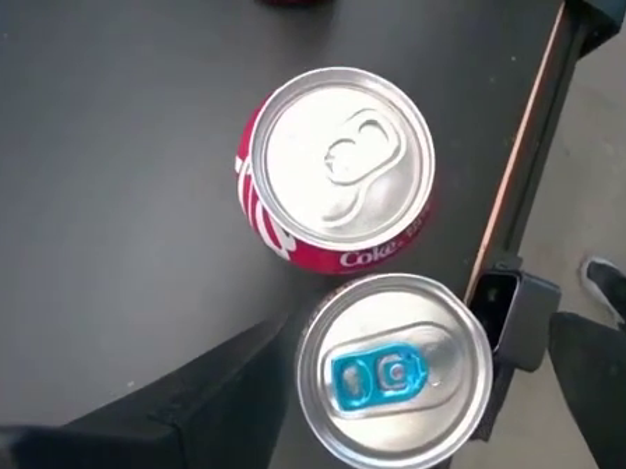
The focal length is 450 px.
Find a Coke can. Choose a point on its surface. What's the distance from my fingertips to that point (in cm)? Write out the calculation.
Where the fingertips would meet: pixel (423, 335), depth ≈ 11.0 cm
Coke can: pixel (336, 162), depth ≈ 12.4 cm
Ahead = object depth − fingertip depth = 12.4 − 11.0 = 1.4 cm
Right of the fingertips ≈ -2.2 cm
Down from the fingertips ≈ -4.5 cm
Straight-line distance = √(ahead² + right² + down²) = √(1.4² + (-2.2)² + (-4.5)²) = 5.2 cm
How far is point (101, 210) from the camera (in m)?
0.225
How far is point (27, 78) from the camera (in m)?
0.222
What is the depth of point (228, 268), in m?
0.235
